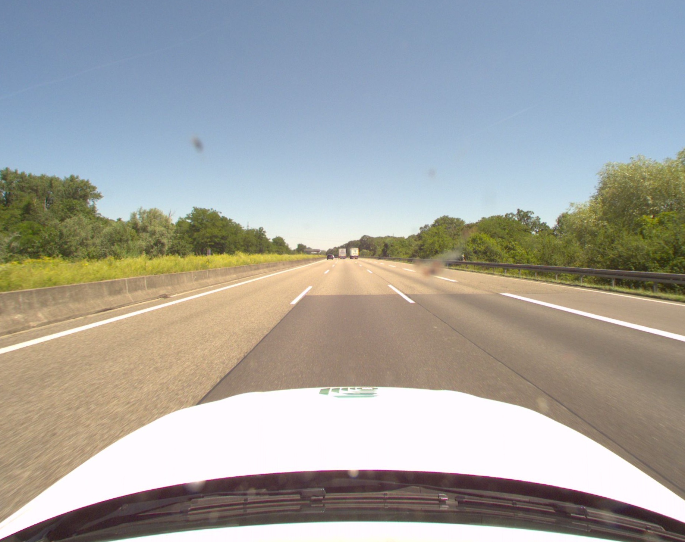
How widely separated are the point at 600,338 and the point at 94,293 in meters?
12.1

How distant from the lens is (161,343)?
6.45 meters

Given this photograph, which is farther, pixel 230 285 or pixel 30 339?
pixel 230 285

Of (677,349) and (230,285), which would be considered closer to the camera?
(677,349)

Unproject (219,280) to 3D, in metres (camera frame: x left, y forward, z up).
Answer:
(6.75, 19.81, -0.48)

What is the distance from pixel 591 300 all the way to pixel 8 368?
1382cm

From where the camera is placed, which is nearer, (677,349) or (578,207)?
(677,349)

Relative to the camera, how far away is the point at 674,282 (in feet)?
38.0

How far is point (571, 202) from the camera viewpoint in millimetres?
25847

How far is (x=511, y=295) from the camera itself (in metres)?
13.2

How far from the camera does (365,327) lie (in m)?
7.50

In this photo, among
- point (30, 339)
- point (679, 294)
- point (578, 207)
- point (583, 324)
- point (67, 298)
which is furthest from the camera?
point (578, 207)

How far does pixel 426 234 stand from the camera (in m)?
56.1

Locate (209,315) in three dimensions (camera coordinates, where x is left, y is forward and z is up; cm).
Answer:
(342, 928, -110)

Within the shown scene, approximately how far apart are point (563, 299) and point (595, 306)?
1573 mm

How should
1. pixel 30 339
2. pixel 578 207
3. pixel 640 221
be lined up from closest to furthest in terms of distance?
pixel 30 339, pixel 640 221, pixel 578 207

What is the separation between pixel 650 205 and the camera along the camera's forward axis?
76.5 feet

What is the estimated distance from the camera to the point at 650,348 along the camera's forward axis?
574 cm

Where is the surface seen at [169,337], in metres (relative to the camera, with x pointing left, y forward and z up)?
(3.24, 6.82, -1.20)

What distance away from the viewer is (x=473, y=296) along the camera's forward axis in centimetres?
1250

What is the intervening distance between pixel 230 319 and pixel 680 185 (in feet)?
87.9

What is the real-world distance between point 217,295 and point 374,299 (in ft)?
20.0

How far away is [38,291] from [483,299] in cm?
1205
